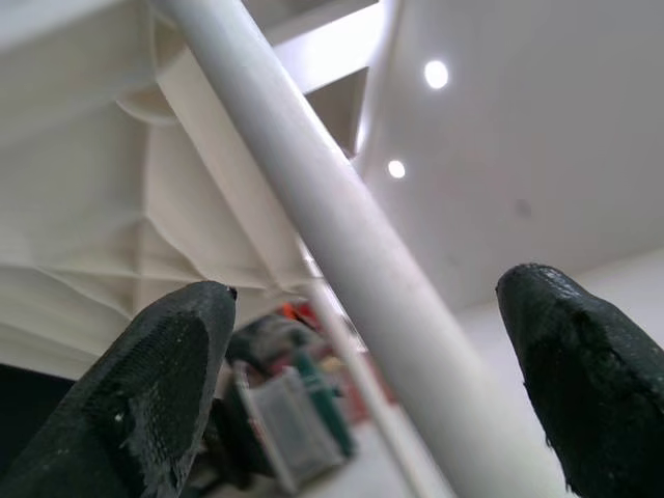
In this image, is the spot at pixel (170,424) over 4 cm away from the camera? Yes.
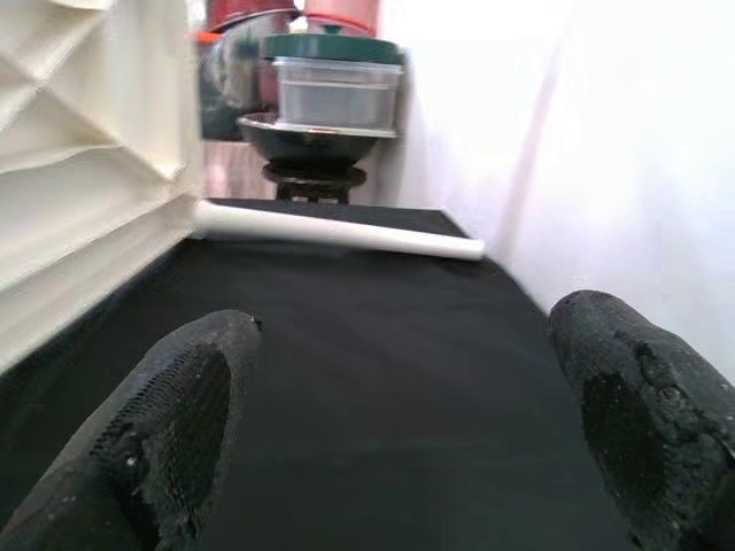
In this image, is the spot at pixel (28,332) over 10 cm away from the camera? Yes.
